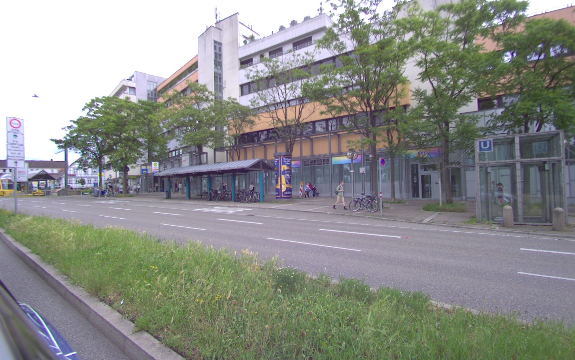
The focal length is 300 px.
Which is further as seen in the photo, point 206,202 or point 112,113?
point 112,113

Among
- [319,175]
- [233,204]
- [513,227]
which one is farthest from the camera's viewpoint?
[319,175]

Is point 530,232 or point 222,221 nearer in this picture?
point 530,232

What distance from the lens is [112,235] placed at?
263 inches

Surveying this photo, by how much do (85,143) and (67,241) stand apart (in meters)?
38.8

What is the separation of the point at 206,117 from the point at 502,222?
29.6 metres

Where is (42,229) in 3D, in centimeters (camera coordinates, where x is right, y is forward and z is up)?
(-610, 759, -126)

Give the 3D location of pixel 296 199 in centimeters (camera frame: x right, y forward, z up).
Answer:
(130, 2883, -195)

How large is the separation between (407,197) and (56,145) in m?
45.1

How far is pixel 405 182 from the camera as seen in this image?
91.8ft

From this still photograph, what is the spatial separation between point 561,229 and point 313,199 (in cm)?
2058

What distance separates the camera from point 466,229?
11.5 metres

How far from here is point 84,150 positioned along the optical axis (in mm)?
42117

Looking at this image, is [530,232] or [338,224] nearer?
[530,232]

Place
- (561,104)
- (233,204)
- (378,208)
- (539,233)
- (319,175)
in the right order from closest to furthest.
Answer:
(539,233) < (561,104) < (378,208) < (233,204) < (319,175)

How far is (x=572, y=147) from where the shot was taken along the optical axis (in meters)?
12.2

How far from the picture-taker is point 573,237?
9469 millimetres

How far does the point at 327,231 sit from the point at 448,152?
15083 mm

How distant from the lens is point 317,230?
36.2ft

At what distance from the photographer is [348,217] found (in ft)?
52.5

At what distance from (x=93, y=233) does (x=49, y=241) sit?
95cm

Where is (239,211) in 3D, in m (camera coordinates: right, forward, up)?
(-2.98, 20.41, -2.17)

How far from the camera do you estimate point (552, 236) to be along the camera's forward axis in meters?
9.73
